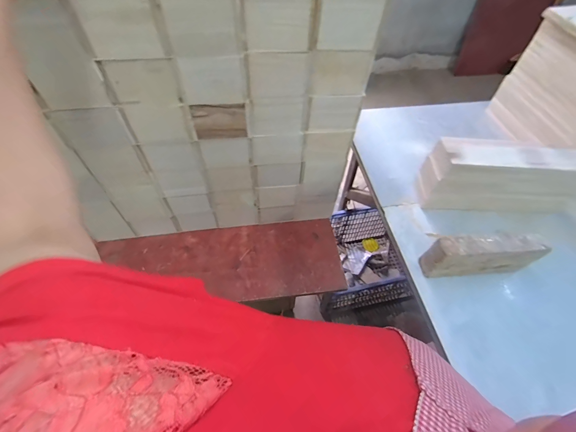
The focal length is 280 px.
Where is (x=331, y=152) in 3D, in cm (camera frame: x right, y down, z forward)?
(11.3, -16.3, 73.2)

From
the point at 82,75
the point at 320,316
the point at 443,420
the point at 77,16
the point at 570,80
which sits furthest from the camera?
the point at 320,316

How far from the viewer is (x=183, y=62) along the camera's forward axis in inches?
19.72

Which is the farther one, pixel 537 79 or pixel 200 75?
pixel 537 79

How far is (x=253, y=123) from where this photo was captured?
0.62m

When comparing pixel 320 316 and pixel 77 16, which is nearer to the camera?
pixel 77 16

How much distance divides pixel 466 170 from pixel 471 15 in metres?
2.36

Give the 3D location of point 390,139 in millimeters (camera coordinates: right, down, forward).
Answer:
(309, -229, 854)

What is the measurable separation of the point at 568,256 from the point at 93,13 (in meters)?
1.01

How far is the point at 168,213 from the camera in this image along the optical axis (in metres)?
0.84

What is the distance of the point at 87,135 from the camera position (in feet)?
1.91

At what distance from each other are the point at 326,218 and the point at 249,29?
2.007 ft

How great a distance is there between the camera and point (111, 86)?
519 millimetres

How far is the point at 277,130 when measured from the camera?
652mm

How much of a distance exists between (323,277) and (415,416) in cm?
68.6

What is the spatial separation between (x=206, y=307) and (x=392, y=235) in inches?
21.67

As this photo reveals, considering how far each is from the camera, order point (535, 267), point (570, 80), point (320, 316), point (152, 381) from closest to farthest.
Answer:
point (152, 381) → point (535, 267) → point (570, 80) → point (320, 316)

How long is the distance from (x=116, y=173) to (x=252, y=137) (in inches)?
13.18

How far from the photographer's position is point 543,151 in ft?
1.98

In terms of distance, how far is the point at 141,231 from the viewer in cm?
88.1

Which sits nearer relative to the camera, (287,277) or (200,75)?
(200,75)

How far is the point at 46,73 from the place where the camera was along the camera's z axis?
18.47 inches

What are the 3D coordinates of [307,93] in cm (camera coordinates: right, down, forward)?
(4.2, -25.6, 59.5)
